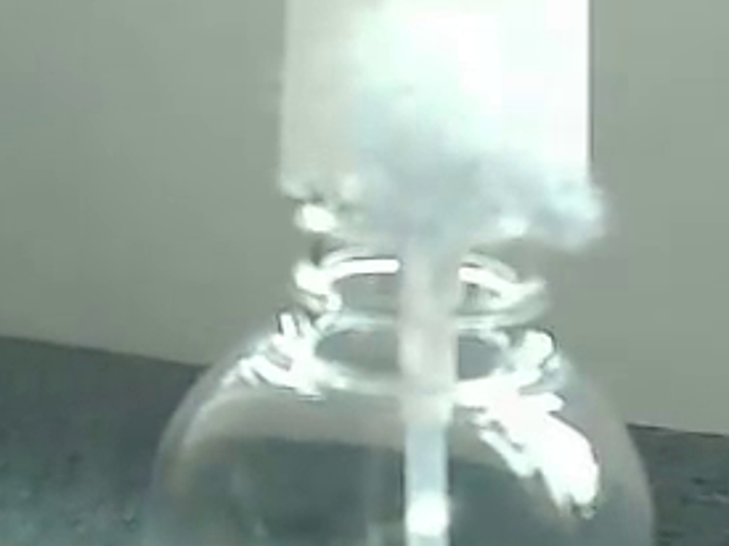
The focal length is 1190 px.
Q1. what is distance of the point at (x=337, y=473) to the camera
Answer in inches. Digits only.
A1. 3.6

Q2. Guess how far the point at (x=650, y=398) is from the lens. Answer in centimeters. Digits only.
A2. 50.3

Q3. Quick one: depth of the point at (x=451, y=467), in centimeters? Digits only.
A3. 9.0

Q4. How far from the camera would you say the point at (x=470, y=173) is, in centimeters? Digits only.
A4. 8.5

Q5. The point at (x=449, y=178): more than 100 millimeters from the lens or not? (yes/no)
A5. No.

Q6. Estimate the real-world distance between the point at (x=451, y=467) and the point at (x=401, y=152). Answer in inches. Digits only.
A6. 1.0

